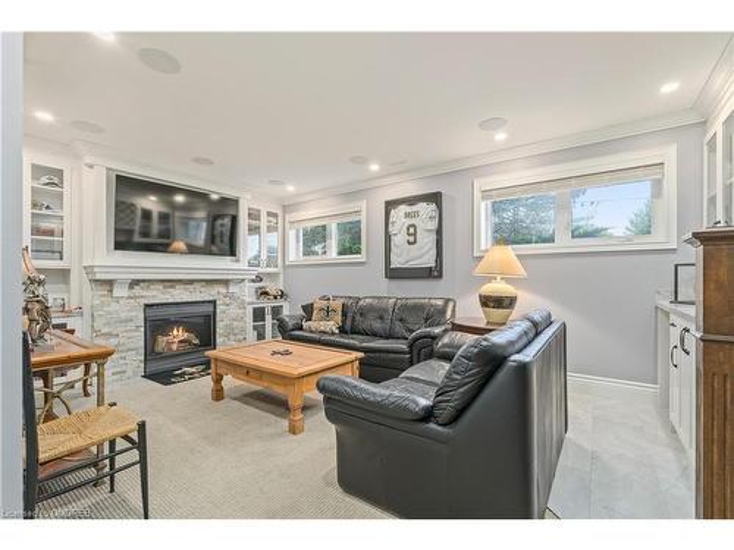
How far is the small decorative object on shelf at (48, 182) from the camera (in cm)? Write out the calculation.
Edges: (38, 181), (62, 185)
Physical size ~ 26.0 cm
Size in pixels = sqrt((62 - 38)**2 + (185 - 181)**2) = 24 px
Focal length ~ 340 px
Distance from the camera = focal length * physical size / size in pixels = 340 * 26.0 / 24 = 368.3 cm
